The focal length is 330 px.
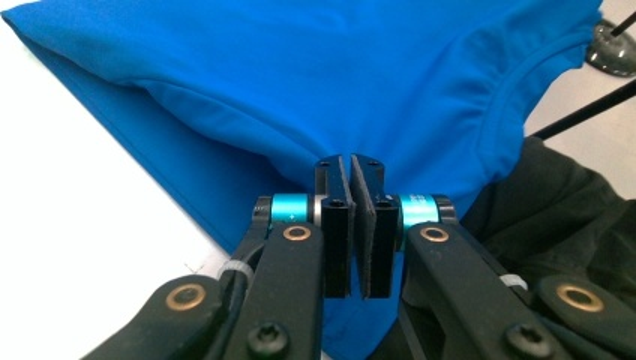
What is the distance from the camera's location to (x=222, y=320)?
5.7 centimetres

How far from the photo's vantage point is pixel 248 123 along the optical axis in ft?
0.464

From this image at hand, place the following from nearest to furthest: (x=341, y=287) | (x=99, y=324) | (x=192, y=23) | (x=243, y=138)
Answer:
(x=341, y=287), (x=99, y=324), (x=243, y=138), (x=192, y=23)

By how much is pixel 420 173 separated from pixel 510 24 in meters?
0.127

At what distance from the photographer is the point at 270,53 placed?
18.2 cm

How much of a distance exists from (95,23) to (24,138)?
2.66 inches

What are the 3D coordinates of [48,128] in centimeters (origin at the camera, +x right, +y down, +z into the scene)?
(-11.6, -2.2, 13.9)

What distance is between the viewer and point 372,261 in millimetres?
86

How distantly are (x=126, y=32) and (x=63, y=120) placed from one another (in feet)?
0.180

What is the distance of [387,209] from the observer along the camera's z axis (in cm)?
8.1

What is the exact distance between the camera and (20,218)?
0.401 feet

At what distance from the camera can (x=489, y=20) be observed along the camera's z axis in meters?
0.208

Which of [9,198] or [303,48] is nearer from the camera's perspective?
[9,198]

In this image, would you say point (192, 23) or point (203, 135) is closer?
point (203, 135)

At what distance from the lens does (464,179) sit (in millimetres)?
153

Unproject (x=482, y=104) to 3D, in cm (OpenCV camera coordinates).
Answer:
(9.0, -4.2, 17.8)
